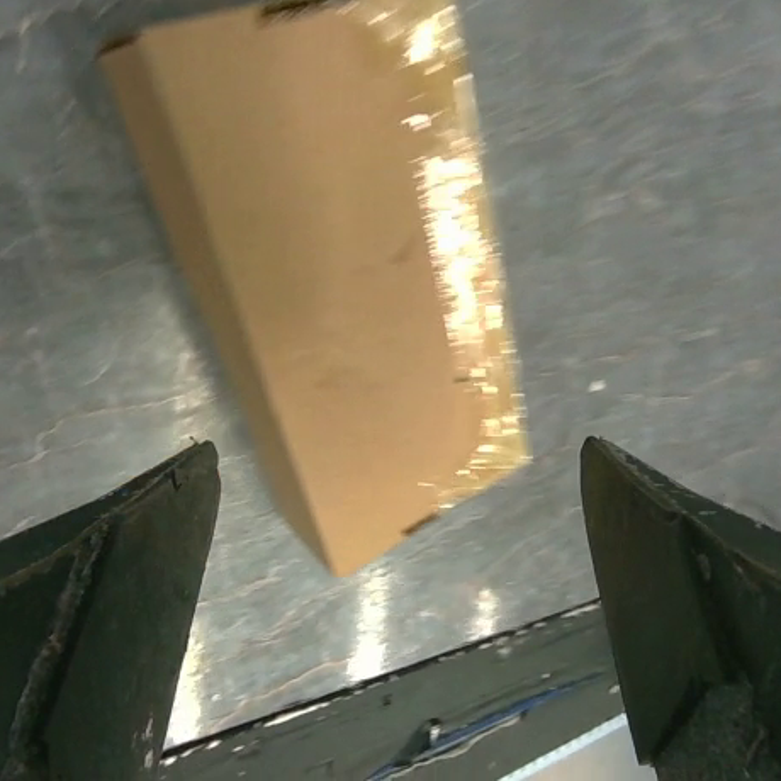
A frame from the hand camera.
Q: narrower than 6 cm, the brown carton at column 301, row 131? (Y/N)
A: N.
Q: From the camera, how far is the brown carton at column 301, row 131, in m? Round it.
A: Its depth is about 0.18 m.
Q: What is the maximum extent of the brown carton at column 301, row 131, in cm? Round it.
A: I make the brown carton at column 301, row 131 about 17 cm.
